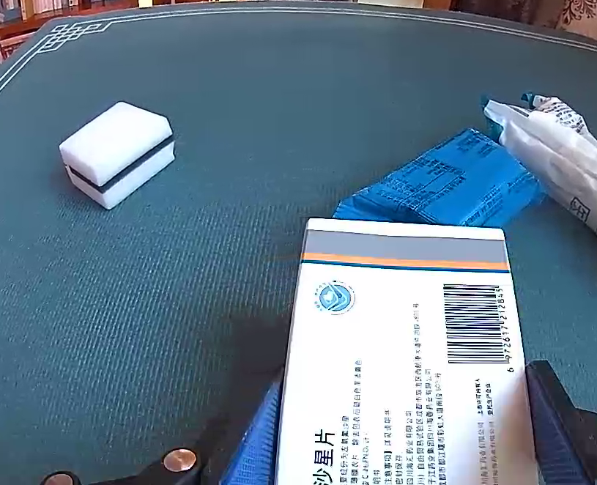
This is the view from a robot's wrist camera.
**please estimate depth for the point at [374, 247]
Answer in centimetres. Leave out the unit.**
13.1

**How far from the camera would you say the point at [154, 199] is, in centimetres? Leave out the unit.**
23.1

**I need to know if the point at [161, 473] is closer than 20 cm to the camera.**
yes

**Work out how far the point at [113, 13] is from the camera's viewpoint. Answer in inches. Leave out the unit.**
17.5

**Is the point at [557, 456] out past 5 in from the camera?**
no

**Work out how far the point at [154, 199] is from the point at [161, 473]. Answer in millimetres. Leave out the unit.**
173

